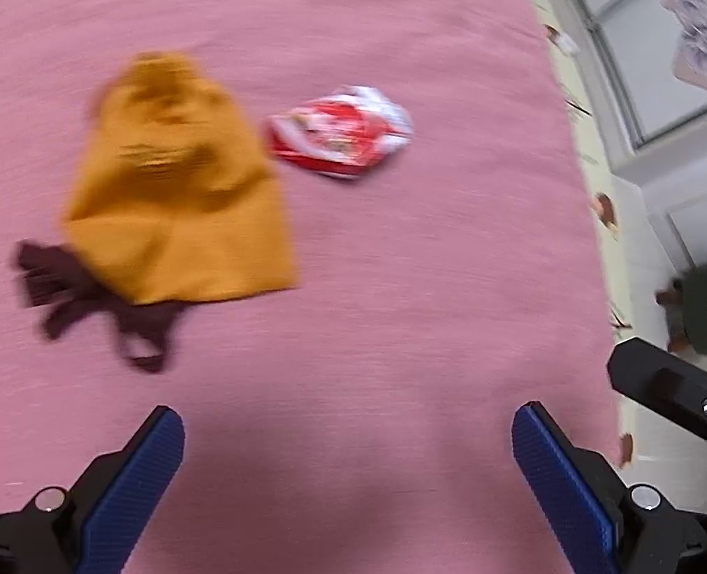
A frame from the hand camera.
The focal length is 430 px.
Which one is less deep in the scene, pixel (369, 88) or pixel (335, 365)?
Pixel (335, 365) is nearer.
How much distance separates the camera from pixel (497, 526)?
Somewhere near 24 cm.
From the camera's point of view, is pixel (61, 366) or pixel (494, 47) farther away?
Pixel (494, 47), by depth.
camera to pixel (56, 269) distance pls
About 18 cm from the camera.
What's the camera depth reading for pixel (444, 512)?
23 cm from the camera.
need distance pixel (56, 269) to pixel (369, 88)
They're about 22 cm apart.
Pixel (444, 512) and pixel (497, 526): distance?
~5 cm
